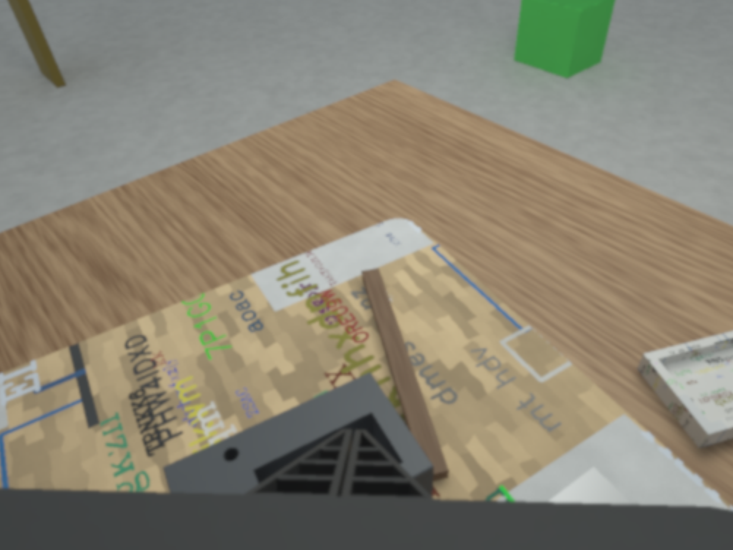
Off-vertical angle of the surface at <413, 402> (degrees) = 89
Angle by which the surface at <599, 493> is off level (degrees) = 0
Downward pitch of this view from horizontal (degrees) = 42
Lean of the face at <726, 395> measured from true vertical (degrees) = 90
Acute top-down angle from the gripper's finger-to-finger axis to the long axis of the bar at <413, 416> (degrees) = 75
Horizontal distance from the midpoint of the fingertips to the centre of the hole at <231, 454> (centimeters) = 6.1
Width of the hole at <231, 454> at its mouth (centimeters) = 0.6
